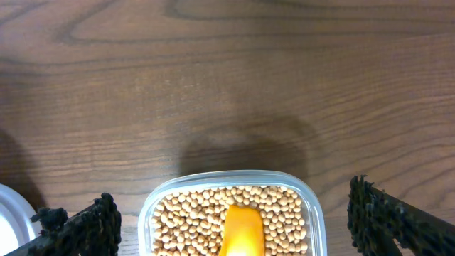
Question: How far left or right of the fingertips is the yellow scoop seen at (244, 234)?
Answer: right: 1.5 cm

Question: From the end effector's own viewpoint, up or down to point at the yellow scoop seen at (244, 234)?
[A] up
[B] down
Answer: [B] down

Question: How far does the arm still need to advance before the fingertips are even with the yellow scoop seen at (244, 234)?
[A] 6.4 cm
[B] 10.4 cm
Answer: [A] 6.4 cm

